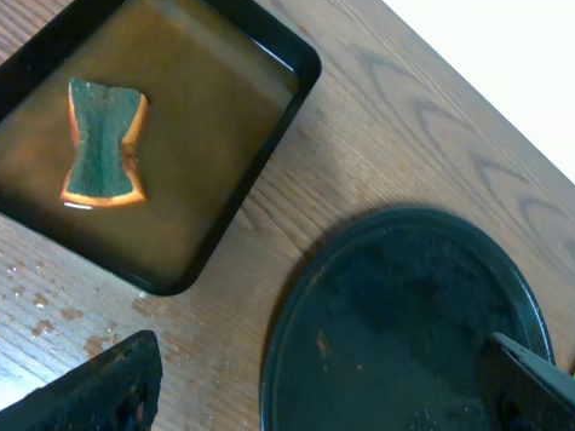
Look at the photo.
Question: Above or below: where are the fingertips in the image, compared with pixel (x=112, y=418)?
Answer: above

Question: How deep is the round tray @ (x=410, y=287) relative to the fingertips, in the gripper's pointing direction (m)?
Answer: 0.269m

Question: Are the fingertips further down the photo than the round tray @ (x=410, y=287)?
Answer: yes

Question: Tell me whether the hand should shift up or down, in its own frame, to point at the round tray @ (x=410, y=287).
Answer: down

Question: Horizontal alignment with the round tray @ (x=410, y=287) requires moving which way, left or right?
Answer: right

